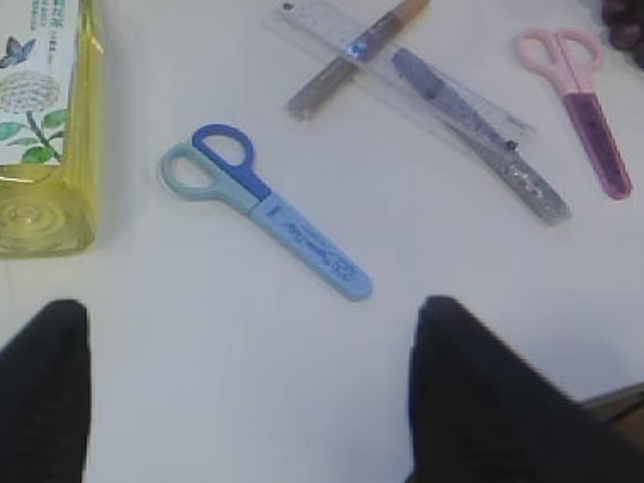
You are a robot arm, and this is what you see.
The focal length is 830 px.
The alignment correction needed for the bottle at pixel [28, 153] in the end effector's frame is 91 mm left and 60 mm down.
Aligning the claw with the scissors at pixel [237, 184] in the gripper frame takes 3 mm left and 101 mm down.
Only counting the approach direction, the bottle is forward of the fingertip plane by 222 mm.
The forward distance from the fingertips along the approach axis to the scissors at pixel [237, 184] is 283 mm.
